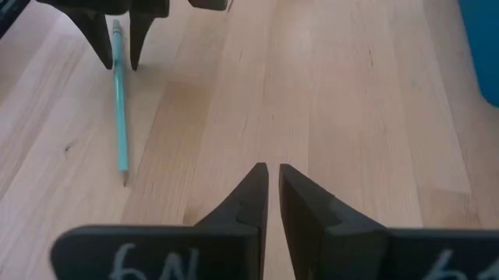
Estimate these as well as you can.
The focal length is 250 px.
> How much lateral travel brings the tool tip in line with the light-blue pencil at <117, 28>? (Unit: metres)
0.154 m left
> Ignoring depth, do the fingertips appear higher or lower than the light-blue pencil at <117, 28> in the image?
lower
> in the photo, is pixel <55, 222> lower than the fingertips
yes
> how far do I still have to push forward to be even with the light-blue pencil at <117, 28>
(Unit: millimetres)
200 mm
